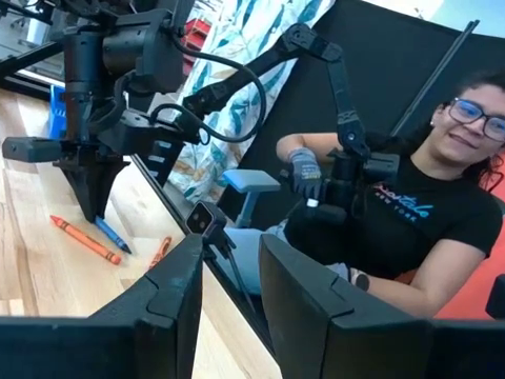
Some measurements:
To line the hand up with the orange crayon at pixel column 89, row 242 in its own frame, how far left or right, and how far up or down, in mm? 137 millimeters left and 126 millimeters down
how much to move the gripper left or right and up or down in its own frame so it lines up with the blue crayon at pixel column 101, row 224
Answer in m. 0.135 meters left and 0.122 meters down
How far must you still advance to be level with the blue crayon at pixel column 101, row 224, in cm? 27.8 centimeters
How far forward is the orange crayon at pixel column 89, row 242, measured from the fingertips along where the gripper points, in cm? 23.9 centimeters
